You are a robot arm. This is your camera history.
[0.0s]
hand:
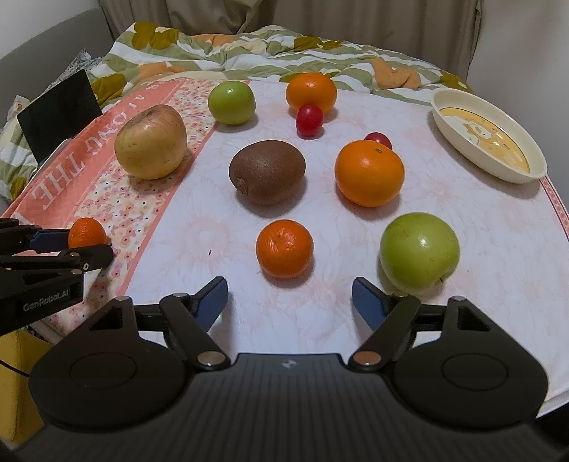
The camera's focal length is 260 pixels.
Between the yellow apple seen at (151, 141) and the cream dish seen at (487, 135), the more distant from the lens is the cream dish.
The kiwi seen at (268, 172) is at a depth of 7.4 inches.
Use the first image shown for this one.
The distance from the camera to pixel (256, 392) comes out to 1.8 inches.
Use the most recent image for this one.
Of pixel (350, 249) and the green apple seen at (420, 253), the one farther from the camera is pixel (350, 249).
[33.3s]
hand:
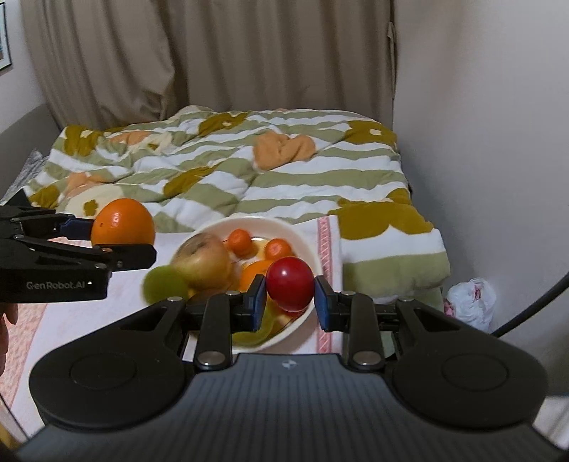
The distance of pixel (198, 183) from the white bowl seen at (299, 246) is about 19.9 inches.
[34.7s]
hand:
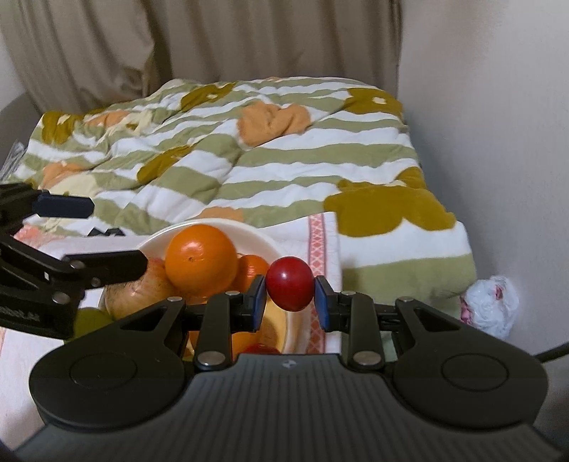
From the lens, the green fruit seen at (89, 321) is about 5.8 inches away.
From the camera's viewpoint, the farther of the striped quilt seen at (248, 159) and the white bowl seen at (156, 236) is the striped quilt.
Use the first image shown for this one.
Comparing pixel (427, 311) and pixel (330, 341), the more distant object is pixel (330, 341).
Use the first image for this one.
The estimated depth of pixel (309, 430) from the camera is 1.4 inches.
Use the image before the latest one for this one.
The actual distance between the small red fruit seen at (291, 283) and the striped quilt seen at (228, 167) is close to 28.2 inches.
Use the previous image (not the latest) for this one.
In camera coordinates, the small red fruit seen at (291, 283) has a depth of 5.2 inches.
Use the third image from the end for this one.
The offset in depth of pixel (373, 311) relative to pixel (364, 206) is -3.8 inches.
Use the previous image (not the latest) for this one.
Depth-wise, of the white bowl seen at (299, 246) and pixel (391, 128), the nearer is the white bowl seen at (299, 246).
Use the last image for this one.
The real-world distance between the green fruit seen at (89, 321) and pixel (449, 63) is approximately 36.5 inches.
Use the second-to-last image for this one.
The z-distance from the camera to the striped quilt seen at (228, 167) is 31.4 inches.
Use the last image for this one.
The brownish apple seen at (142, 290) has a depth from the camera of 6.9 inches.
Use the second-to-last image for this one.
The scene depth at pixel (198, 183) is 29.2 inches.
